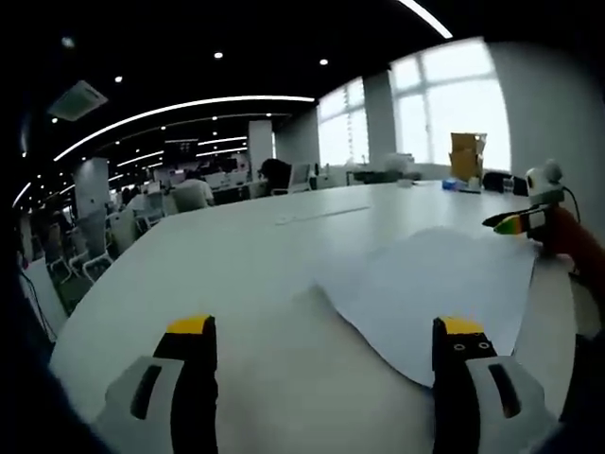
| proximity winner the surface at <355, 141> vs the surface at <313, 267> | The surface at <313, 267> |
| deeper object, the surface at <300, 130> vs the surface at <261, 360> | The surface at <300, 130> |
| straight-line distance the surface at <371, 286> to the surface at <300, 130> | 6021 millimetres |
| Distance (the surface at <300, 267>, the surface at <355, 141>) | 3814 millimetres |
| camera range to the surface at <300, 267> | 267 millimetres |
